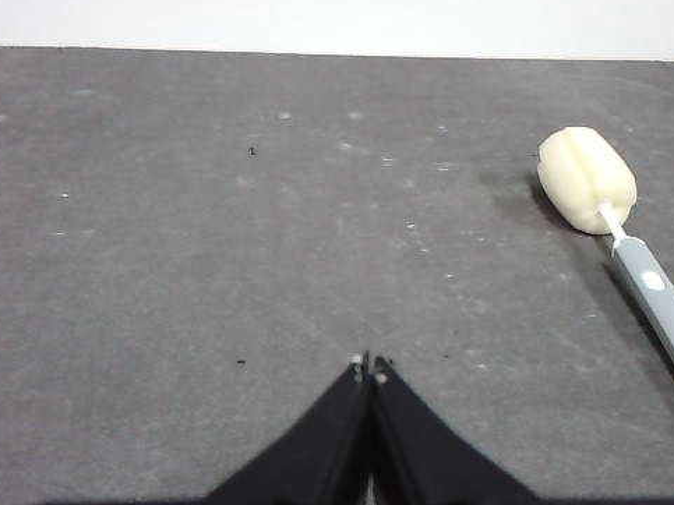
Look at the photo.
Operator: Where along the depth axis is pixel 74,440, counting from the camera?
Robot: 26.3 cm
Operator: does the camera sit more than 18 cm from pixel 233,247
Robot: yes
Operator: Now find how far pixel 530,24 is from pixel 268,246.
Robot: 51.5 cm
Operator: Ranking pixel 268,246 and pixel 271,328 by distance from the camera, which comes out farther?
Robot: pixel 268,246
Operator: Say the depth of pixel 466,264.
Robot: 38.2 cm
